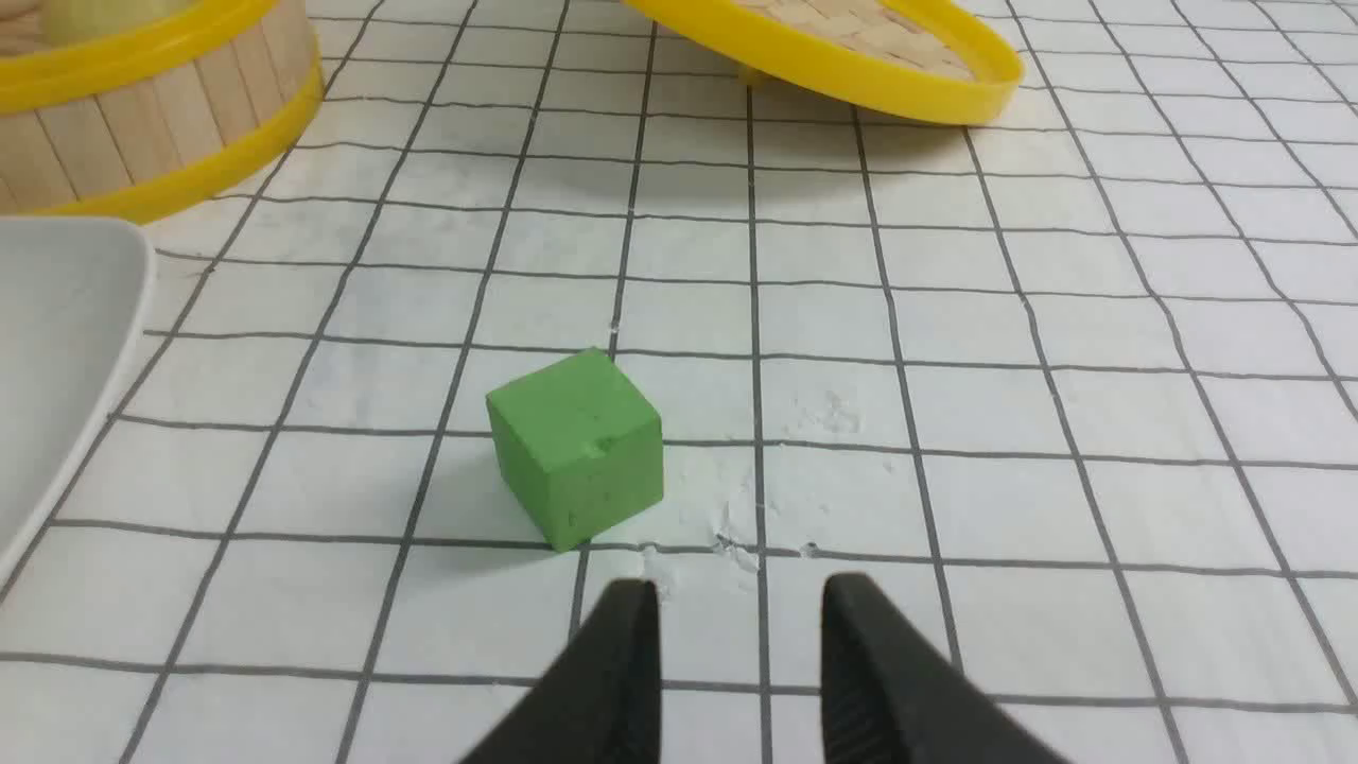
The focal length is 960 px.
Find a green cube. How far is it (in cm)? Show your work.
Location: (577, 445)
Opposite edges: (540, 370), (620, 522)
Span in the image = sqrt((620 - 540)^2 + (522 - 370)^2) = 172 px
Physical span: about 4.7 cm
Depth = focal length * physical span / span in the image = 960 * 4.7 / 172 = 26.2 cm
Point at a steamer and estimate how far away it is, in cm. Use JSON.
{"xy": [128, 118], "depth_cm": 34.7}
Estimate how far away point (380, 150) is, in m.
0.413
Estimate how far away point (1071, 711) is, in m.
0.231
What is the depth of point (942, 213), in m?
0.386
